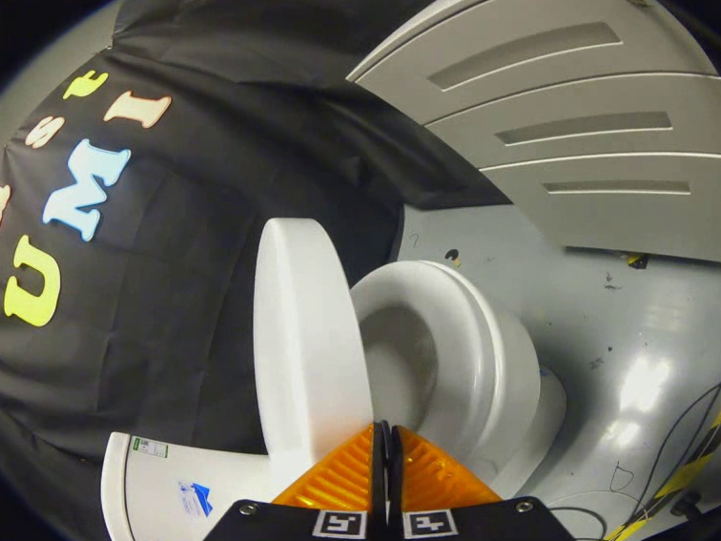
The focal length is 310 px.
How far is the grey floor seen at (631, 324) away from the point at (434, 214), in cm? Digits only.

68.4

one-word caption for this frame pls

Toilet

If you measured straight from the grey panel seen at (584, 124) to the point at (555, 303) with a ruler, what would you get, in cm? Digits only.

39.1

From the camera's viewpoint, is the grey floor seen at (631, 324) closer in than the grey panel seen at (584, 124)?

no

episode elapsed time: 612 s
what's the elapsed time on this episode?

612 s

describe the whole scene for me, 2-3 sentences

A white toilet stands on a shiny grey floor, with a gripper with orange ribbed fingers reaching in from the bottom of the frame. Behind it is a black covering with colorful cut-out letters stuck on it. A light grey slotted panel is at the upper right, and there are cables and black-and-yellow striped tape at the lower right.

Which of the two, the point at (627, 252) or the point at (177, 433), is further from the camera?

point at (177, 433)

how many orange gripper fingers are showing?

two

